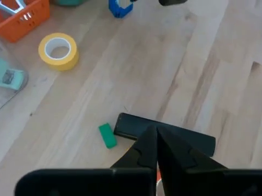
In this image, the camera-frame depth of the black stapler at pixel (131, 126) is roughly 10.3 inches.
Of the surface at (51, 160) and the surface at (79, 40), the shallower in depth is the surface at (51, 160).
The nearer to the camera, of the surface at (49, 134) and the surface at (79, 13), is the surface at (49, 134).
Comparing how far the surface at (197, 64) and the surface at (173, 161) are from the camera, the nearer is the surface at (173, 161).
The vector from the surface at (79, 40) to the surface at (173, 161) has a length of 12.6 inches.
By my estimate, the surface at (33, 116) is 11.5 inches from the camera.
